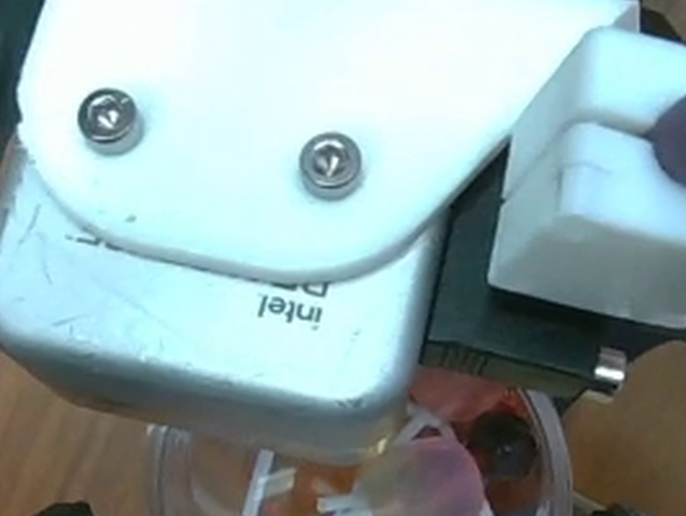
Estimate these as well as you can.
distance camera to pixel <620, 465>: 26.0 cm.
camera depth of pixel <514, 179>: 8.3 cm.
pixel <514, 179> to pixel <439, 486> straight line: 12.1 cm.
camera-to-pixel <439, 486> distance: 19.2 cm.
